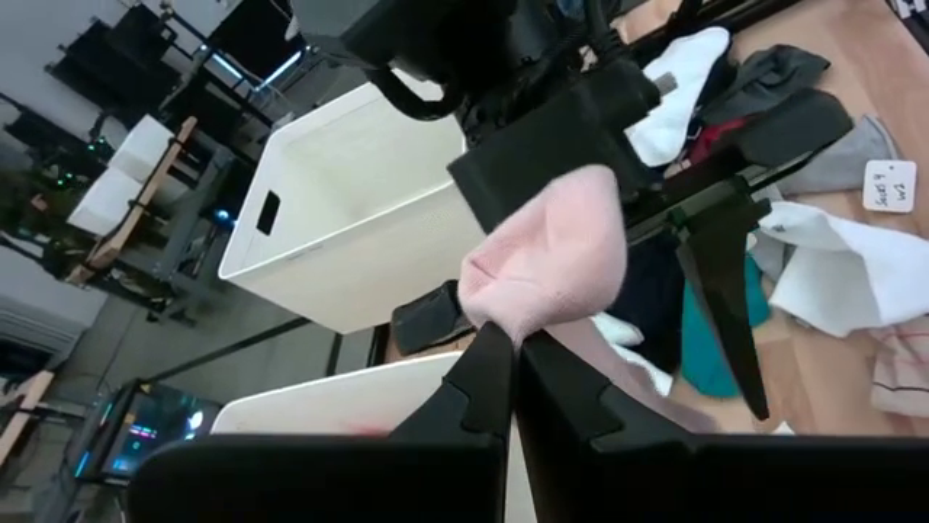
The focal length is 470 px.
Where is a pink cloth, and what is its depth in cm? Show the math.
Position in the image: (902, 365)
Edge pixels: (899, 326), (899, 413)
Size in the image = 413 - 326 = 87 px
True size ≈ 6.5 cm
Depth = focal length * true size / size in the image = 470 * 6.5 / 87 = 35.1 cm
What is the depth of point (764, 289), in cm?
44.4
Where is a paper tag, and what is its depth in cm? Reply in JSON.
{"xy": [889, 173], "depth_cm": 41.6}
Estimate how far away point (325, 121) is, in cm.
73.6
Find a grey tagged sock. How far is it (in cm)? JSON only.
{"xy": [833, 172], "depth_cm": 44.3}
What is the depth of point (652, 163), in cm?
52.3
